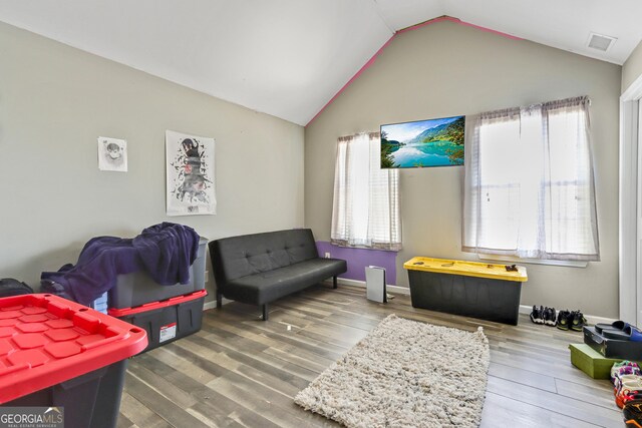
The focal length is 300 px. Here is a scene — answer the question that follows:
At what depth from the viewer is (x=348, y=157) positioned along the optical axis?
4156 mm

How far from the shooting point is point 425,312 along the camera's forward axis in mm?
3219

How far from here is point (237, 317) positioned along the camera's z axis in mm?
3078

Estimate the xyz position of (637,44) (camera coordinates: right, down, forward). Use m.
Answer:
(2.44, -1.31, 2.31)

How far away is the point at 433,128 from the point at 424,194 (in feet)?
2.61

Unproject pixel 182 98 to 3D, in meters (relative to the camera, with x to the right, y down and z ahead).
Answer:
(-1.39, -1.16, 3.01)

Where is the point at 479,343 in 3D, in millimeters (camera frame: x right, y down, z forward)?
(1295, 1054, 2445)

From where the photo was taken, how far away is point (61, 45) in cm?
223

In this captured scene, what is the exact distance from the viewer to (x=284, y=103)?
397 cm

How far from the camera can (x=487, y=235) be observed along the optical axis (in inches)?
130

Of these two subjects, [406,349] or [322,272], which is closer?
[406,349]

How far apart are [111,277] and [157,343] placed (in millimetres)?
703

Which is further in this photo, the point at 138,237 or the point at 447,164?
the point at 447,164

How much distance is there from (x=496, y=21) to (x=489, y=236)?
2177 mm

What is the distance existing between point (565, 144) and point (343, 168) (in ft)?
7.97

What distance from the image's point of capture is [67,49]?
226 cm

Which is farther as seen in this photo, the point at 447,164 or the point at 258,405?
the point at 447,164

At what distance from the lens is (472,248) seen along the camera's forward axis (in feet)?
11.0

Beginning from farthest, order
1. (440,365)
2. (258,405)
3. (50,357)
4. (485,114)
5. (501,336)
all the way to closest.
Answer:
(485,114), (501,336), (440,365), (258,405), (50,357)

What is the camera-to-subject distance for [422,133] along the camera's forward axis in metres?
3.67

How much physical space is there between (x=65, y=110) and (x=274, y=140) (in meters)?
2.28

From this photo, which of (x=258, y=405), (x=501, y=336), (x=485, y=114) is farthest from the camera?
(x=485, y=114)

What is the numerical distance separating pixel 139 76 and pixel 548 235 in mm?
4134
